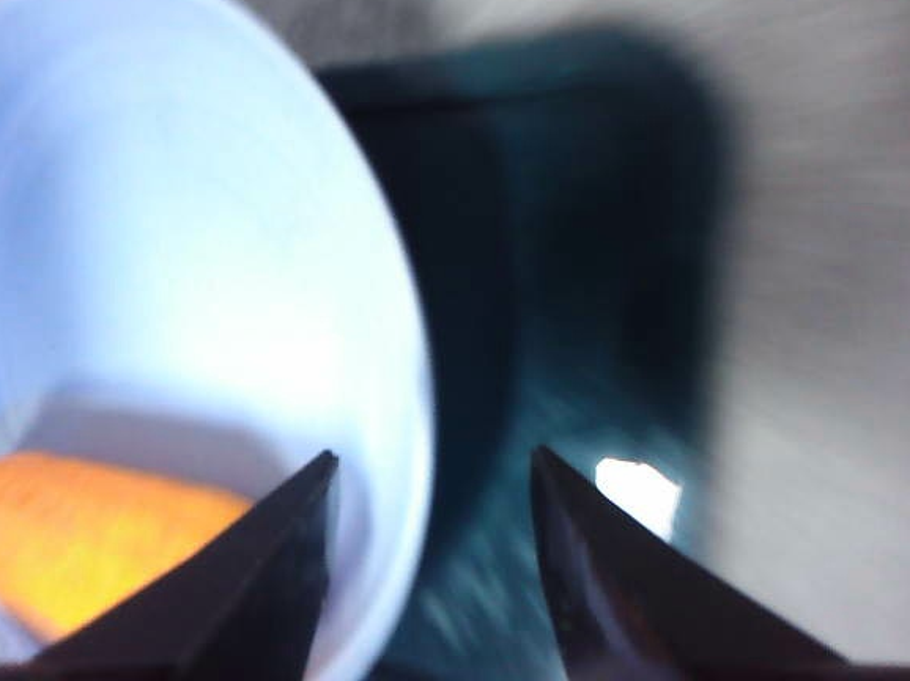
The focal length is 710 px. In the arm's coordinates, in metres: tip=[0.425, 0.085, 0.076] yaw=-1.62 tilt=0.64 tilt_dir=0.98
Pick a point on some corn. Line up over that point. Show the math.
Corn: pixel (73, 540)
Where the gripper would land: (542, 424)
Error right in the picture ≈ -0.105 m
Error up in the picture ≈ -0.035 m
Picture right, in the arm's axes = (cos(yaw), sin(yaw)) = (cos(-1.62), sin(-1.62)) = (-0.049, -0.999)
Picture up, in the arm's axes = (-sin(yaw), cos(yaw)) = (0.999, -0.049)
Move = error right × picture right + error up × picture up = -0.105 × (-0.049, -0.999) + (-0.035) × (0.999, -0.049) = (-0.030, 0.107) m
New position = tip + move = (0.425, 0.085) + (-0.030, 0.107) = (0.395, 0.192) m
Length of the move = √((-0.030)² + 0.107²) = 0.111 m
Lined up before the move (within 0.02 m)? 0.111 ≥ 0.02, so no
